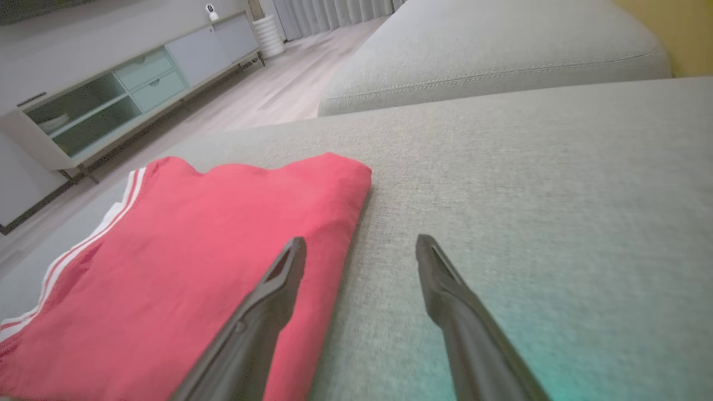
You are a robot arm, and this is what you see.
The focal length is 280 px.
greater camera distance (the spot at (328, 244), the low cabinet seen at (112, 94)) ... The low cabinet seen at (112, 94).
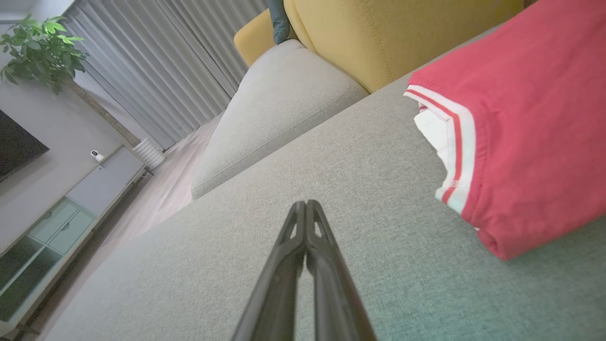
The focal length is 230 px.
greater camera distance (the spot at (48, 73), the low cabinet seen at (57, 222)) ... The spot at (48, 73).
